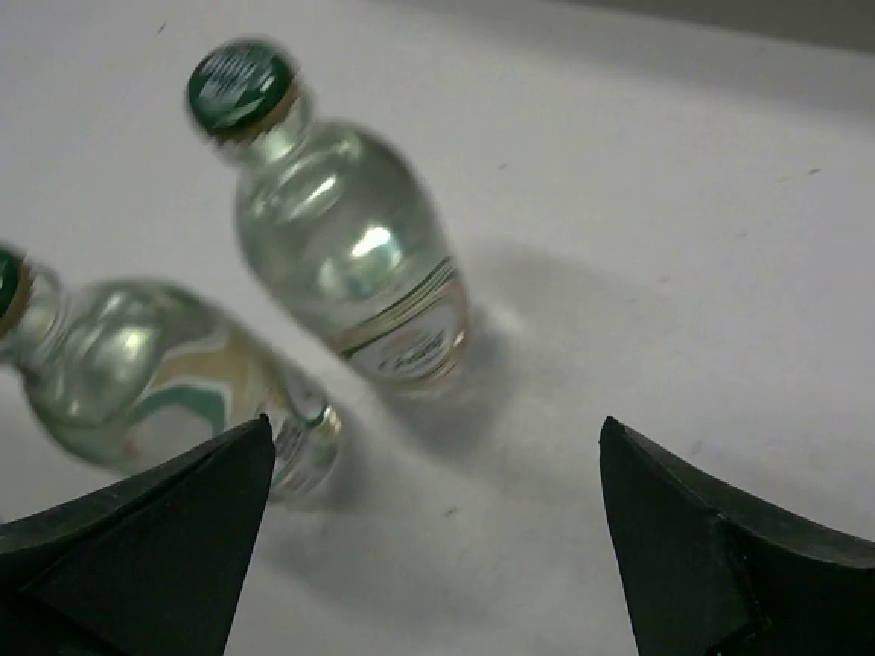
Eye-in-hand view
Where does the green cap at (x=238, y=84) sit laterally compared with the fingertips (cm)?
Left by 4.6 cm
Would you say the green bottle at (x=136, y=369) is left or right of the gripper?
Left
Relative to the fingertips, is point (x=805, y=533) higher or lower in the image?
Lower
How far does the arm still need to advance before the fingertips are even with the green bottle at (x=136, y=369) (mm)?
22 mm
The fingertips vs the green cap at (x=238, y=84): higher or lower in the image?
Lower
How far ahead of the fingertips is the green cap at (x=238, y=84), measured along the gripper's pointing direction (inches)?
2.2 in
